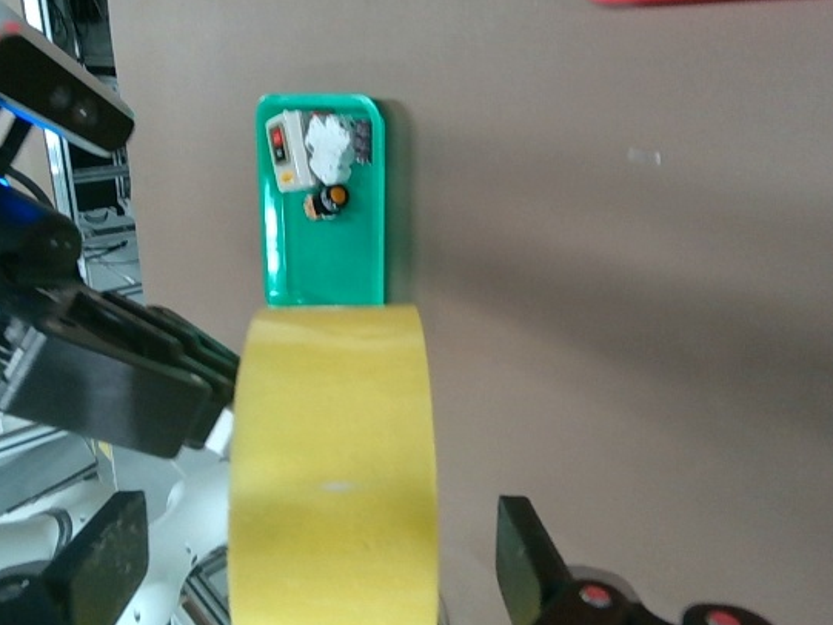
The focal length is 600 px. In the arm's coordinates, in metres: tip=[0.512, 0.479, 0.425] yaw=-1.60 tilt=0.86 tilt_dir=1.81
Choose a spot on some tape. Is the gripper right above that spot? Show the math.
Tape: pixel (333, 476)
Where the gripper would land: (328, 508)
Error right in the image ≈ 0.014 m
Error up in the image ≈ 0.021 m
Image right, in the arm's axes = (cos(yaw), sin(yaw)) = (cos(-1.60), sin(-1.60)) = (-0.029, -1.000)
Image up, in the arm's axes = (-sin(yaw), cos(yaw)) = (1.000, -0.029)
Move = error right · image right + error up · image up = 0.014 · (-0.029, -1.000) + 0.021 · (1.000, -0.029) = (0.021, -0.015) m
New position = tip + move = (0.512, 0.479) + (0.021, -0.015) = (0.533, 0.464) m
Length of the move = √(0.021² + (-0.015)²) = 0.026 m
Lined up (within 0.02 m)? 0.026 ≥ 0.02, so no
